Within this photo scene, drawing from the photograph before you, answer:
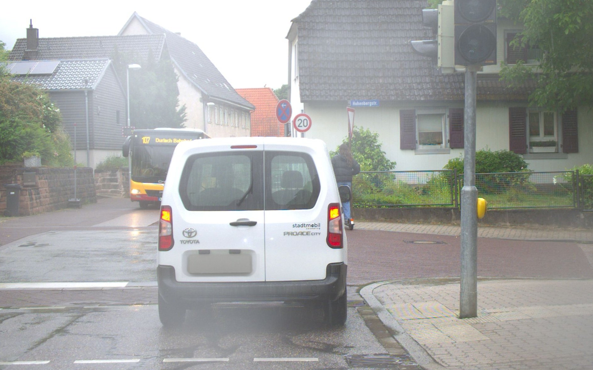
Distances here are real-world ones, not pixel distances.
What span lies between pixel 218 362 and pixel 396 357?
4.69 feet

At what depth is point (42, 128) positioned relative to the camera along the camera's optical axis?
3643 centimetres

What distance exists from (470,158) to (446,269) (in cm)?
1844

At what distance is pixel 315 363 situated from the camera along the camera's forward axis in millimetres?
9324

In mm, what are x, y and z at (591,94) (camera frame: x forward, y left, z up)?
(31852, -8763, 2658)

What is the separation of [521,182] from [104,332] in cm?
2115

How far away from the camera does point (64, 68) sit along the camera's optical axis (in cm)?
5304

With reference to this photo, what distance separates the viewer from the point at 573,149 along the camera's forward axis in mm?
34265

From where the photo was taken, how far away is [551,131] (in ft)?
113

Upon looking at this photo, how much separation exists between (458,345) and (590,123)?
2675 cm

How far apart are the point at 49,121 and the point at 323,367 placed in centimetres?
3113

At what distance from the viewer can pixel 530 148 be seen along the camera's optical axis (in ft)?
112

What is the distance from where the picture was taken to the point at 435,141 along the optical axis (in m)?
34.1

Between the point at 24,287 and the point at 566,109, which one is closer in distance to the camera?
the point at 24,287

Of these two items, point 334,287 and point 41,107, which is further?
point 41,107

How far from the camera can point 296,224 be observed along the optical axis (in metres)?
9.62

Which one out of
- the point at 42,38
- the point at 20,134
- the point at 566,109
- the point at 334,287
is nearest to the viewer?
the point at 334,287

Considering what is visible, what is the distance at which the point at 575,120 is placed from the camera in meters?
34.3

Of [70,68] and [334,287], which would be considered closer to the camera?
[334,287]

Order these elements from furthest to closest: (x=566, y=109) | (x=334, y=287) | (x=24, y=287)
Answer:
(x=566, y=109), (x=24, y=287), (x=334, y=287)

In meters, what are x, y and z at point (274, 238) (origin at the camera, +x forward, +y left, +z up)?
(9.59, 0.19, -0.47)

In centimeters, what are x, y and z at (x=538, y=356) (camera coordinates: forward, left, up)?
(820, -185, -130)

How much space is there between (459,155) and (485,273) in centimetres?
1859
